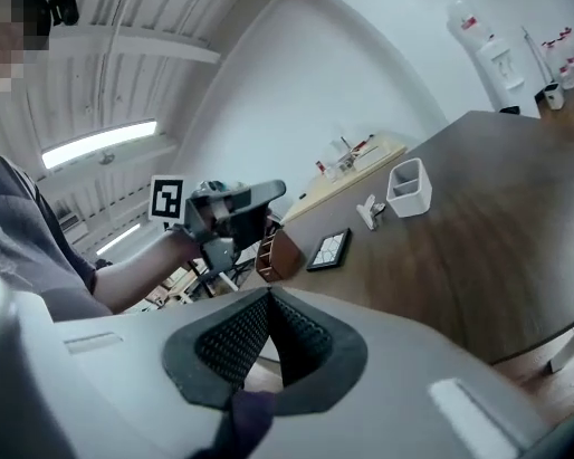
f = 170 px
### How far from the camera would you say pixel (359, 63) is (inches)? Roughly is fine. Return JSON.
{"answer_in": 43}

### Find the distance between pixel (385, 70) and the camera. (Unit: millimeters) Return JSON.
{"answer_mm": 1067}

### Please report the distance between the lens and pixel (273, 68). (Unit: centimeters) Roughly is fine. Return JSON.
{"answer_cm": 135}

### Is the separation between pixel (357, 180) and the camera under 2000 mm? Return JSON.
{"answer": true}

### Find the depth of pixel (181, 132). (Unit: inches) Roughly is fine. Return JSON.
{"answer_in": 85}

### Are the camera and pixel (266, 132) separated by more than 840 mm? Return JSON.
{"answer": true}

